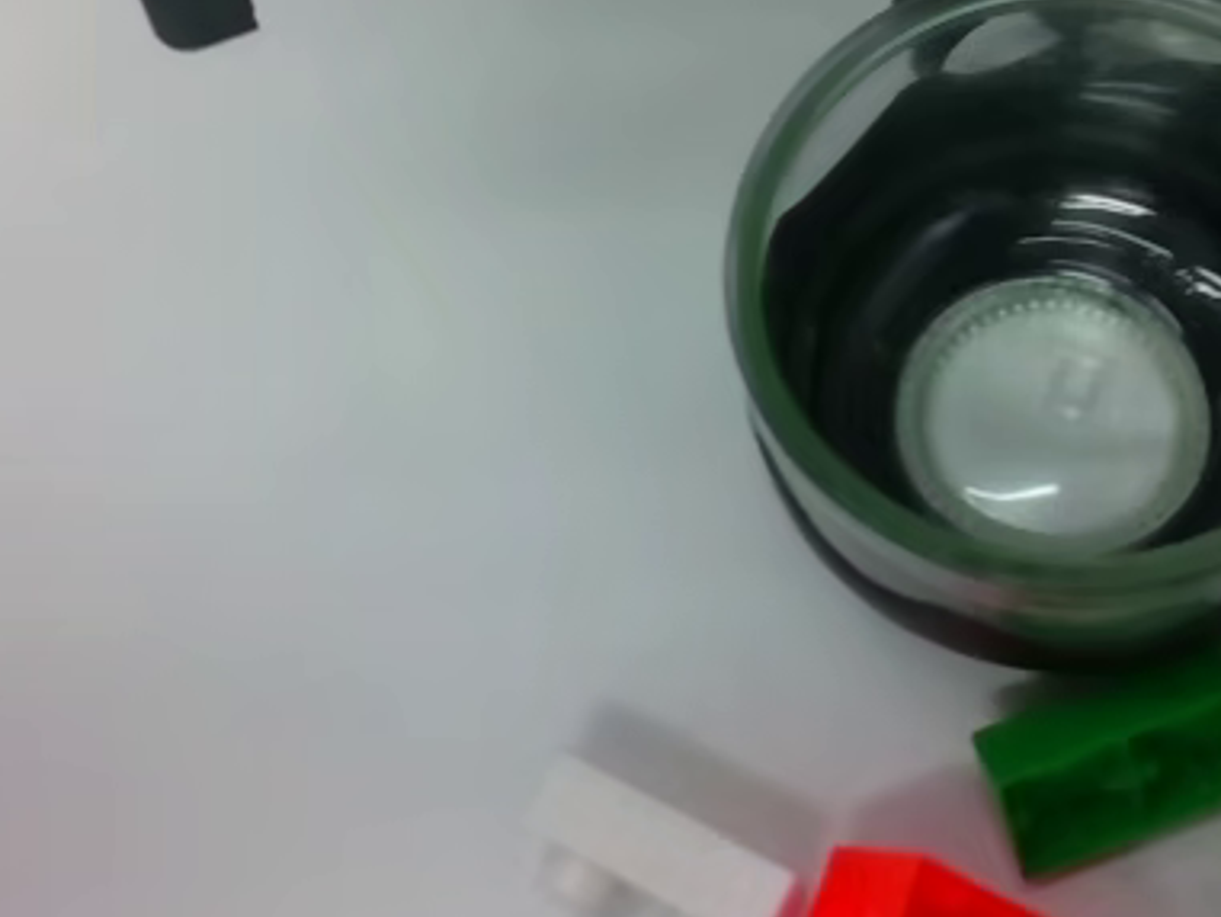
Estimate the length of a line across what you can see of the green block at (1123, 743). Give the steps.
True size ~ 1.6 cm
Opposite edges: (1104, 689), (1156, 831)
Size in pixels = sqrt((1156 - 1104)**2 + (831 - 689)**2) = 151 px
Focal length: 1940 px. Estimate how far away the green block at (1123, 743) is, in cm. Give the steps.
Depth = focal length * true size / size in pixels = 1940 * 1.6 / 151 = 20.6 cm
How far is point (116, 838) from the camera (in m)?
0.240
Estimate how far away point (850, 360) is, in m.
0.247
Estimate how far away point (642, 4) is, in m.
0.285
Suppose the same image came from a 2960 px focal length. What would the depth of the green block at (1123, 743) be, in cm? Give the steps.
Depth = focal length * true size / size in pixels = 2960 * 1.6 / 151 = 31.4 cm
